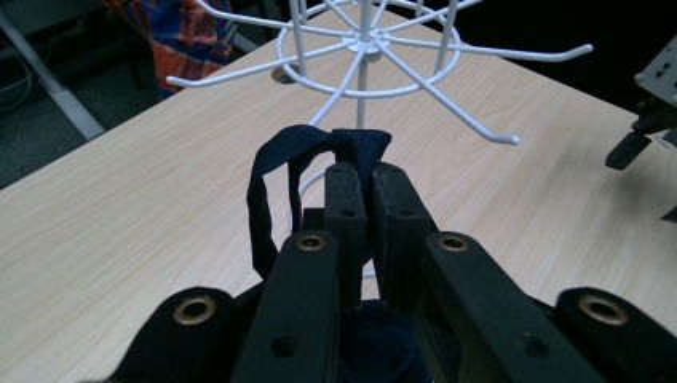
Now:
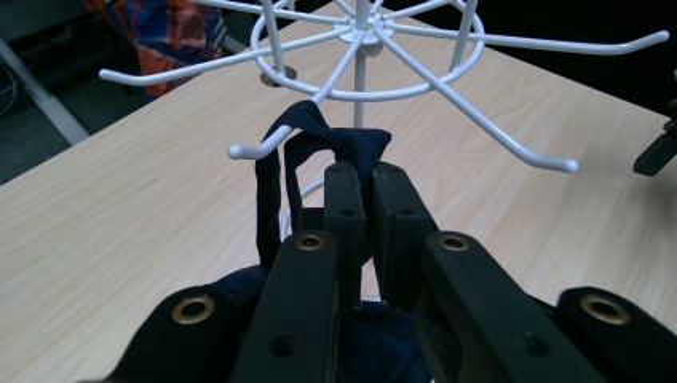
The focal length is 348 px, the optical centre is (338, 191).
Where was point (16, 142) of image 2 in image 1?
[31, 132]
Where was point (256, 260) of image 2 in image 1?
hidden
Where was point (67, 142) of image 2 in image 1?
[80, 134]
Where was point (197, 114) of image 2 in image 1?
[214, 107]
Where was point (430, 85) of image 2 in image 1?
[419, 85]
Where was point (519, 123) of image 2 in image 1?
[508, 121]
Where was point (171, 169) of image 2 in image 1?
[192, 157]
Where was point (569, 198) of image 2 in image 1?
[549, 189]
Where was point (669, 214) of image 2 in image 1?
[638, 205]
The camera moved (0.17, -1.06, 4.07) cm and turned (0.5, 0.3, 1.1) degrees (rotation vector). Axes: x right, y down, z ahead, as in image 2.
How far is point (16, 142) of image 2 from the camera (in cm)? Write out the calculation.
Same point in image 1: (31, 132)
Lens distortion: small
Corrected for the turn = (31, 132) rotated by (-0.5, -0.3, -1.1) degrees = (27, 141)
Disparity in x = 27 - 16 = 11 px
Pixels from centre = 27 - 338 = -311 px
Depth = (focal length · move right - pixels from centre · move ahead) / disparity = (348 · 0.17 - (-311) · 4.07) / 11 = (59.16 - (-1265.77)) / 11 = 1324.93 / 11 = 120.4 cm
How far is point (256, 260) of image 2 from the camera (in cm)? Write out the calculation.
Same point in image 1: hidden, so can't triangulate
Depth by eye ≈ 30.7 cm
